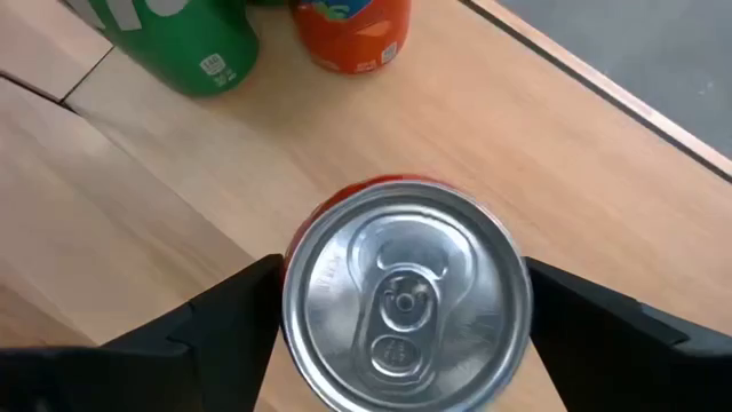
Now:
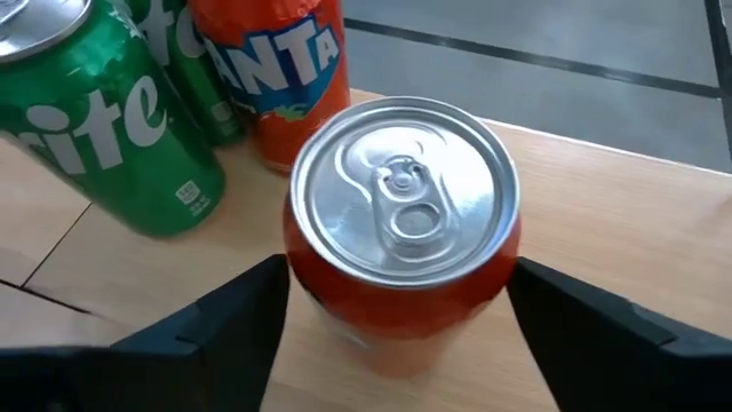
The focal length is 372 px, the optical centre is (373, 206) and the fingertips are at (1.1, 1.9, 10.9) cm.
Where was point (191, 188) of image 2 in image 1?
[216, 60]
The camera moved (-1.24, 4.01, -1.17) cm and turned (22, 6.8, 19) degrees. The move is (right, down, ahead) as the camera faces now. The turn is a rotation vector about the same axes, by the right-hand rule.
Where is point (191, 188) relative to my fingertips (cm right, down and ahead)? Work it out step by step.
In image 1: (216, 60)
Lens distortion: small
Without the rotation = (216, 60) rotated by (-22, -6.8, -19) degrees = (153, 269)
Parallax in y = 269 - 188 = 81 px
Pixels from centre = 269 - 206 = 63 px
Depth = (focal length * move down - pixels from centre * move ahead) / parallax = (372 * 4.01 - 63 * (-1.17)) / 81 = (1491.72 - (-73.71)) / 81 = 1565.43 / 81 = 19.3 cm
Right of the camera = (x - centre x) * depth / focal length = (191 - 373) * 19.3 / 372 = -9.4 cm
Down from the camera = (y - centre y) * depth / focal length = (188 - 206) * 19.3 / 372 = -0.9 cm
Offset = (right, down, depth) - fingertips = (-9.4, -0.9, 19.3) - (1.1, 1.9, 10.9) = (-10.5, -2.8, 8.4) cm
Is that point where the fingertips would close? no
